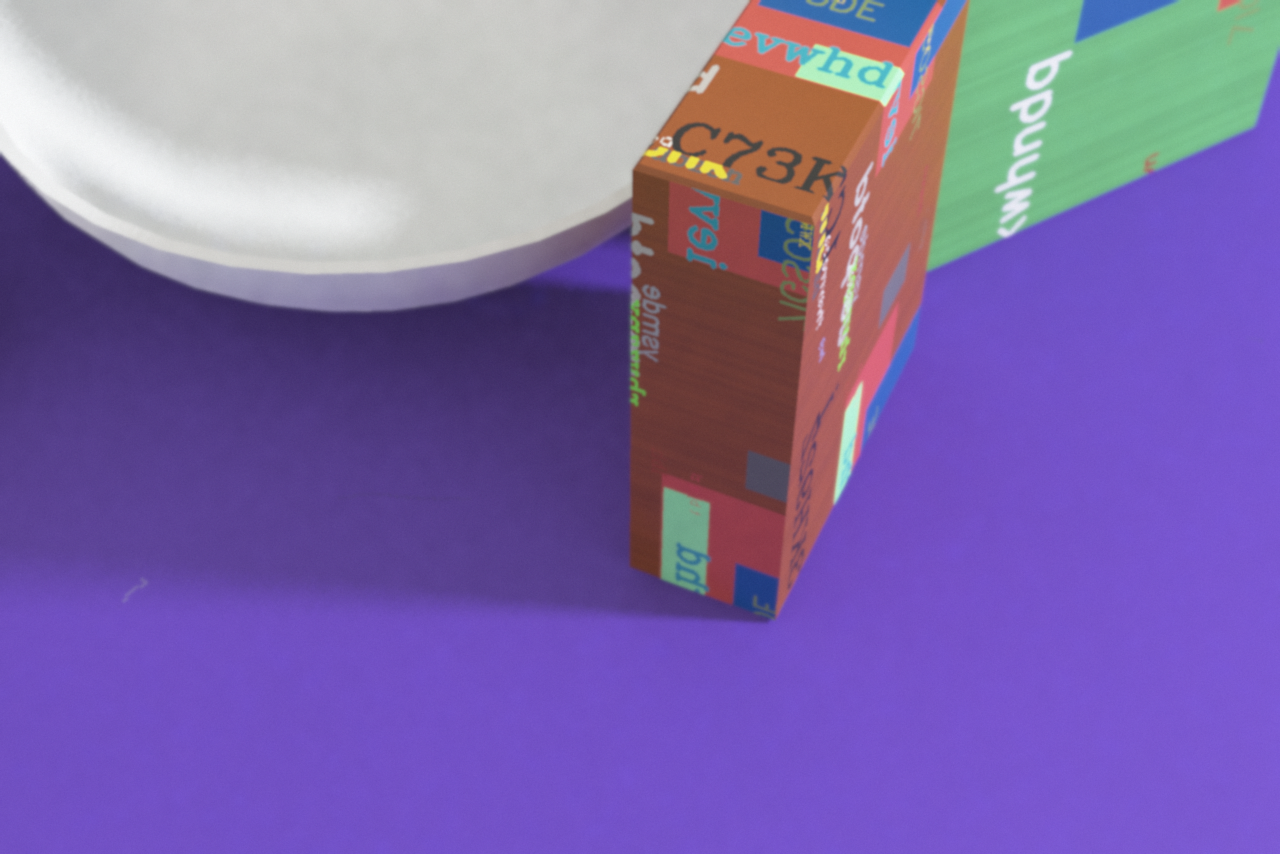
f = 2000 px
Q: Distance between the bowl seen at (346, 134) and the box seen at (779, 280) please
A: They're about 167 mm apart.
Q: Find out if the surface at (722, 292) is farther than 530 mm from the camera
A: no
Q: The box seen at (779, 280) and the bowl seen at (346, 134): which of them is farther from the lens?
A: Farther: the bowl
